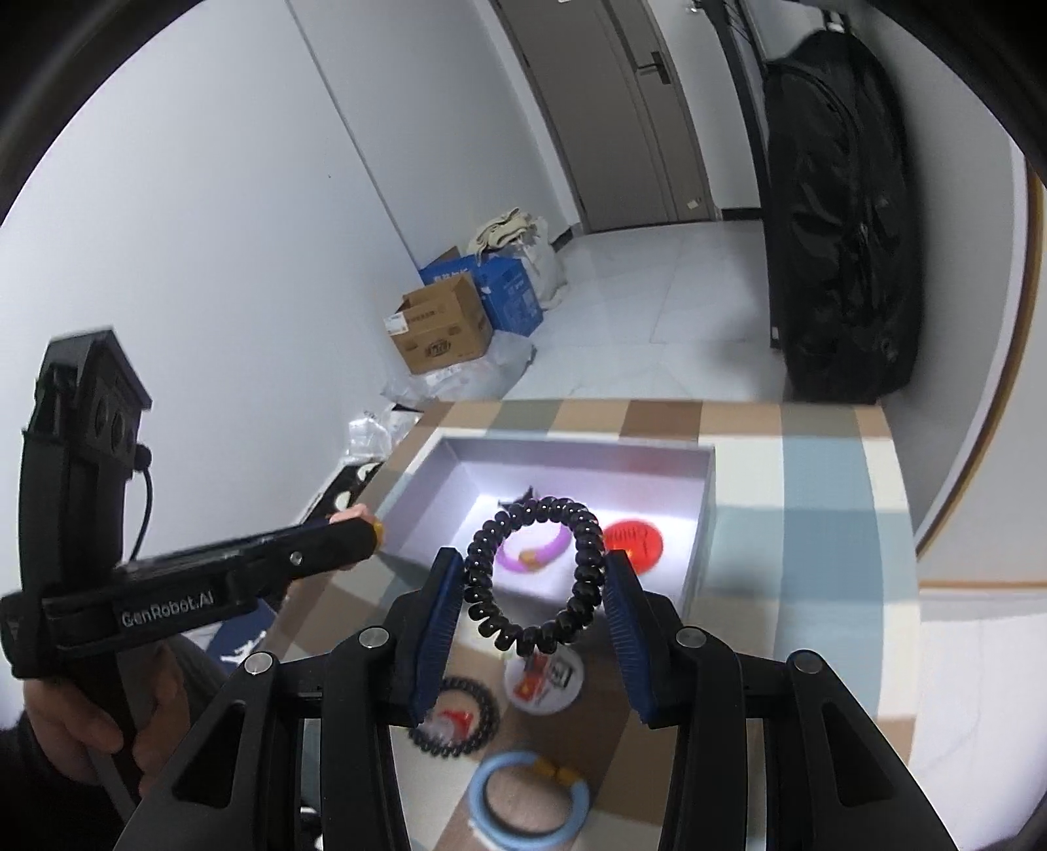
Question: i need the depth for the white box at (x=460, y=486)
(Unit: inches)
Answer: approx. 11.4in

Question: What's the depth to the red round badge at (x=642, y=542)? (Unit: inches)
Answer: approx. 8.8in

